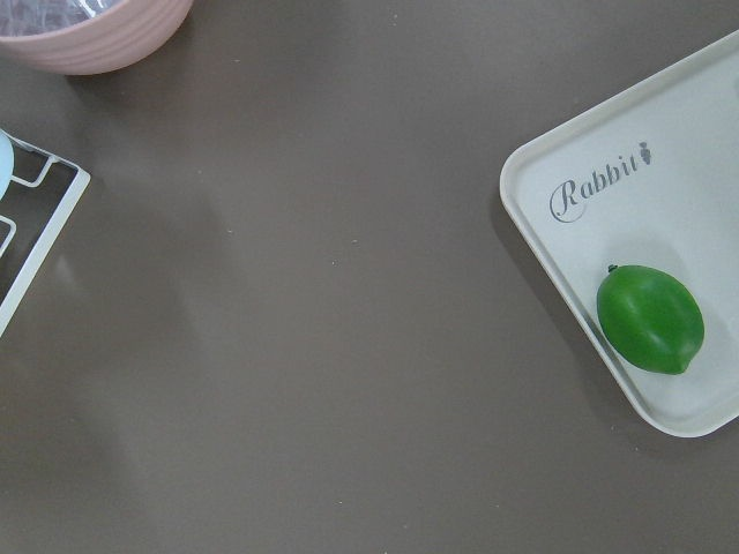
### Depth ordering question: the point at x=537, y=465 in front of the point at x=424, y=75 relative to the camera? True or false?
True.

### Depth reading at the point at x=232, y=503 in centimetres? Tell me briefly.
Somewhere near 34.6 cm.

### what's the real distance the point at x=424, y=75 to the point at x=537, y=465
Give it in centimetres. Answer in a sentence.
The distance is about 28.8 cm.

